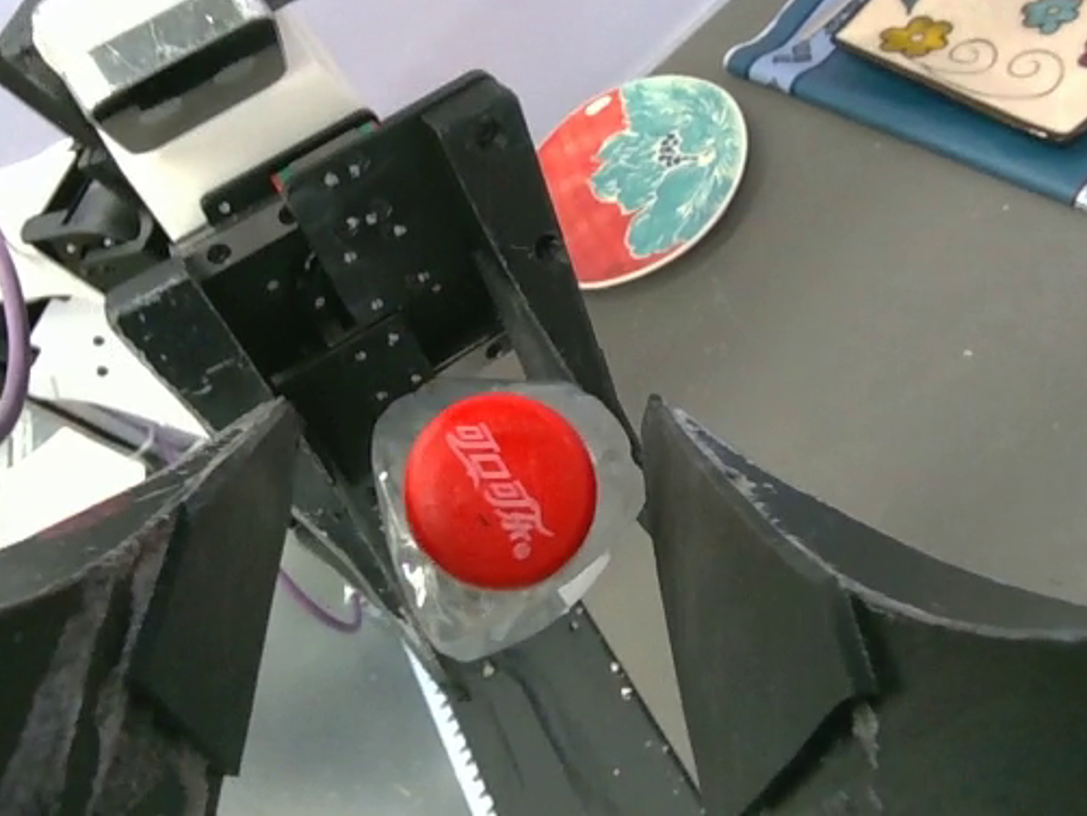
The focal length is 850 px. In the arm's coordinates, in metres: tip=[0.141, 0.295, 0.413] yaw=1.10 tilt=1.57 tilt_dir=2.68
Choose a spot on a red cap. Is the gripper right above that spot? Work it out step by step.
Red cap: pixel (499, 470)
Where the gripper would land: (908, 788)
Error right in the picture ≈ 0.014 m, ignoring height (the point only appears left of the landing spot because of the viewpoint)
Error up in the picture ≈ -0.020 m, ignoring height (the point only appears above the landing spot because of the viewpoint)
Picture right, in the arm's axes = (cos(yaw), sin(yaw)) = (cos(1.10), sin(1.10)) = (0.454, 0.891)
Picture up, in the arm's axes = (-sin(yaw), cos(yaw)) = (-0.891, 0.454)
Move = error right * picture right + error up * picture up = 0.014 * (0.454, 0.891) + (-0.020) * (-0.891, 0.454) = (0.024, 0.003) m
New position = tip + move = (0.141, 0.295) + (0.024, 0.003) = (0.165, 0.298) m
Length of the move = sqrt(0.024^2 + 0.003^2) = 0.024 m
Lined up (within 0.02 m)? 0.024 >= 0.02, so no
